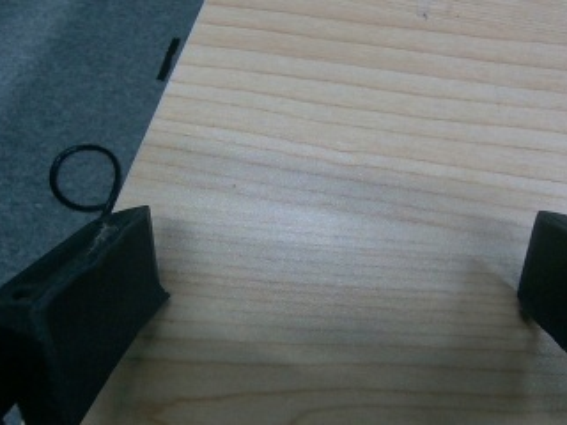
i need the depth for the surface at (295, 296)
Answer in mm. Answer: 97 mm
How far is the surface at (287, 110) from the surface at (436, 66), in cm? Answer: 5.4 cm
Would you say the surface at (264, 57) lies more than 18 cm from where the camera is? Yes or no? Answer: no
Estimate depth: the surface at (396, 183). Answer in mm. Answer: 109 mm
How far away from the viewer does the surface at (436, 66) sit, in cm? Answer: 12.8 cm
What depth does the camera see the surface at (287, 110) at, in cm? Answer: 12.2 cm
